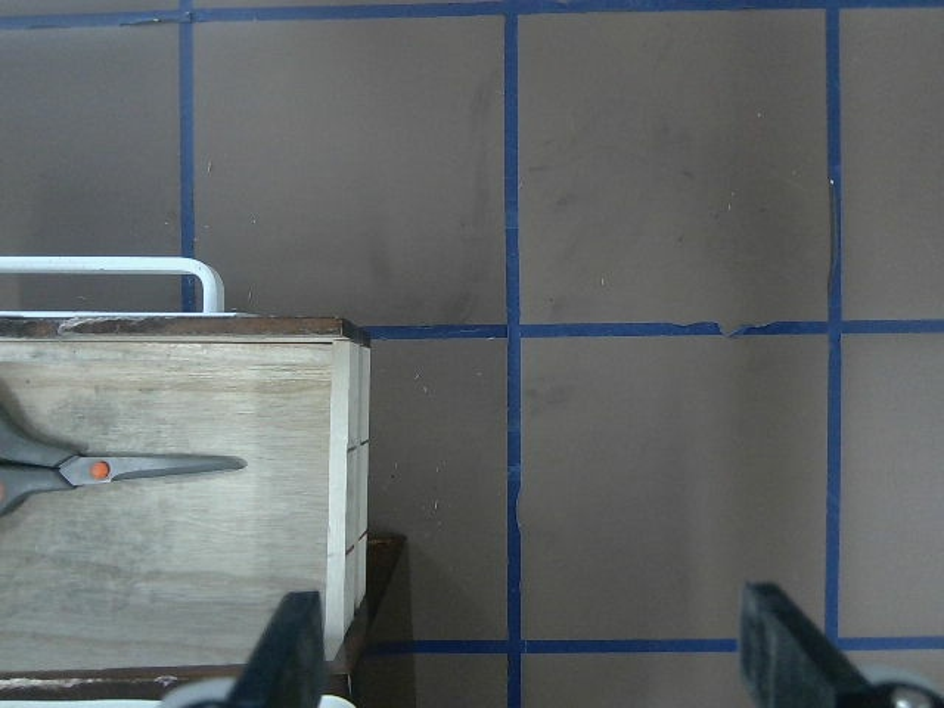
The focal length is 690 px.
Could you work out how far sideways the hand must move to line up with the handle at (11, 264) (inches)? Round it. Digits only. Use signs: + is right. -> -10
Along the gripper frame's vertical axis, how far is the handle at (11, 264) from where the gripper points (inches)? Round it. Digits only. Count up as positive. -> 3
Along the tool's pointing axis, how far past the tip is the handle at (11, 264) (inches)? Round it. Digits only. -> 8
